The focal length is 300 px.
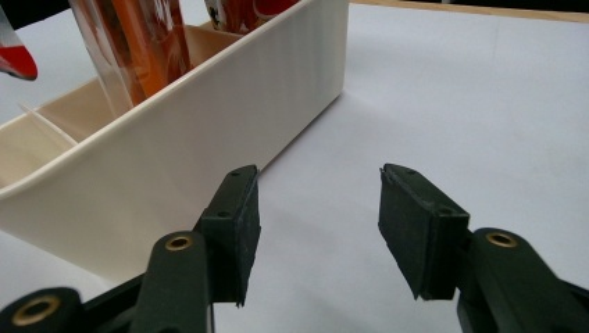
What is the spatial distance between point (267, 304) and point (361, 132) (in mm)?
136

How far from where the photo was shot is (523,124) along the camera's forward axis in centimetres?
21.0

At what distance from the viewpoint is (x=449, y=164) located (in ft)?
0.633

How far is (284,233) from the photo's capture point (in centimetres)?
17.3

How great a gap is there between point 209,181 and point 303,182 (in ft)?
0.211

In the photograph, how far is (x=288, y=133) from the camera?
206 mm

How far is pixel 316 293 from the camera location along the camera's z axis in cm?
14.8

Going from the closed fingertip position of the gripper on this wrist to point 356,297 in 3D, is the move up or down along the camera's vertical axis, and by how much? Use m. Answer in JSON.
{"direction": "down", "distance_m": 0.057}

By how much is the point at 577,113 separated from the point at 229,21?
26.0 centimetres

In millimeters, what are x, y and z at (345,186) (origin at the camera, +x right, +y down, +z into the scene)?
(32, 13, 191)

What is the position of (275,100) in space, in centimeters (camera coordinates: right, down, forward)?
(-1.1, -3.9, 17.7)

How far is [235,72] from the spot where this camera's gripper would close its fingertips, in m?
0.068

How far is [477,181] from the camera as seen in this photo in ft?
0.595

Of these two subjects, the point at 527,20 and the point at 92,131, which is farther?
the point at 527,20

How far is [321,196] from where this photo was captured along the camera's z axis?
0.616 feet

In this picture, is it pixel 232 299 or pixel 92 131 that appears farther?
pixel 92 131

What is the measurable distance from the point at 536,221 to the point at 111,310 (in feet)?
0.636

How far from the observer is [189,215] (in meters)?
0.156

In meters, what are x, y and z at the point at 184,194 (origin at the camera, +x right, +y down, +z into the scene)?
(-0.053, 0.014, 0.146)

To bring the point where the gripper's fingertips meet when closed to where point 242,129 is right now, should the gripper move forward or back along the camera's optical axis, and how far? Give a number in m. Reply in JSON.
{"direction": "forward", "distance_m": 0.051}

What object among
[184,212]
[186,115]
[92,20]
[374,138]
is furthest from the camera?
[374,138]

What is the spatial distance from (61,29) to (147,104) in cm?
52.8

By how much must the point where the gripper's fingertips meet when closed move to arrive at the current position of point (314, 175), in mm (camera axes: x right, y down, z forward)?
(5, 0, 88)

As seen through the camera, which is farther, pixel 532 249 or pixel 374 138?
pixel 374 138

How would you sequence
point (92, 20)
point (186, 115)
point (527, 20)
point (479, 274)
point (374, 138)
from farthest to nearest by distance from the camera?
point (527, 20) > point (374, 138) > point (186, 115) > point (92, 20) > point (479, 274)

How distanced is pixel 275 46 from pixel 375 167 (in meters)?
0.099

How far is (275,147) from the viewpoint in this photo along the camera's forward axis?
7.87 inches
